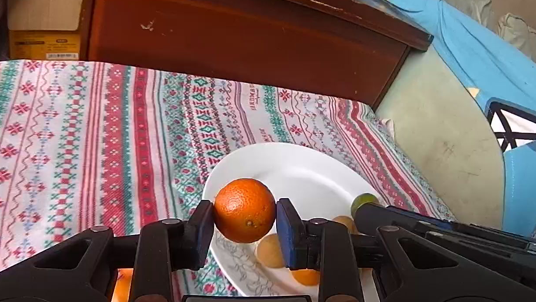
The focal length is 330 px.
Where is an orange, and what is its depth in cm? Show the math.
Position in the image: (245, 206)
Edge pixels: (244, 178), (244, 243)
Size in pixels = 243 - 178 = 65 px
Physical size ≈ 3.0 cm
Distance = focal length · physical size / size in pixels = 330 · 3.0 / 65 = 15.2 cm
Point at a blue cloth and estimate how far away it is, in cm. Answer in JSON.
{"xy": [508, 86], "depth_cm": 31.4}
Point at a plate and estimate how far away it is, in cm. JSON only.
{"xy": [320, 186], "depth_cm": 32.9}
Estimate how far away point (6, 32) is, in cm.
39.5
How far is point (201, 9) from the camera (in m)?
0.339
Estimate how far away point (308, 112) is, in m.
0.434
